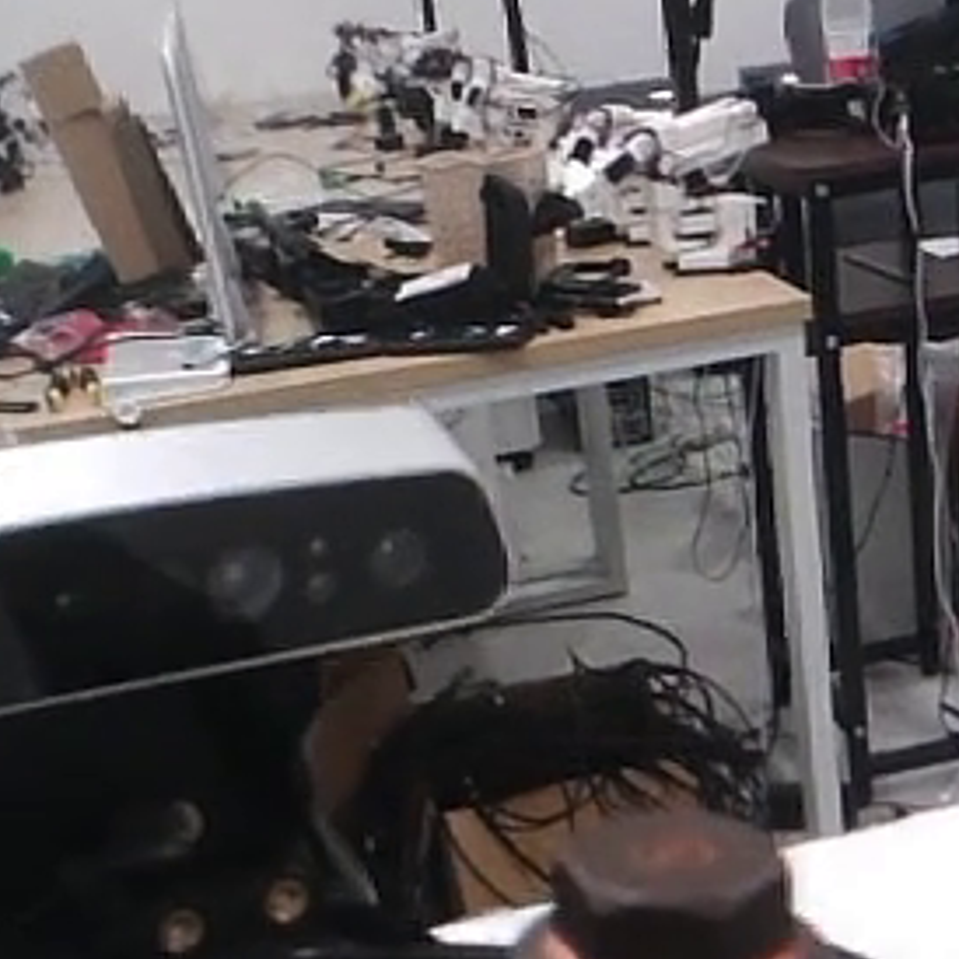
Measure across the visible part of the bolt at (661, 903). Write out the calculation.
Real size ≈ 1.5 cm
Opposite edges: (558, 903), (789, 903)
Size in the image = 789 - 558 = 231 px
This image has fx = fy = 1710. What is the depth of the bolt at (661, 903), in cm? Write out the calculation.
Depth = focal length * real size / size in the image = 1710 * 1.5 / 231 = 11.1 cm
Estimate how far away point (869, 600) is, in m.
2.499
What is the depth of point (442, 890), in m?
1.953
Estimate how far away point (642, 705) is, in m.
2.141
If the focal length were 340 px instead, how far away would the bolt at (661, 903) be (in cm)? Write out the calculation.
Depth = focal length * real size / size in the image = 340 * 1.5 / 231 = 2.2 cm
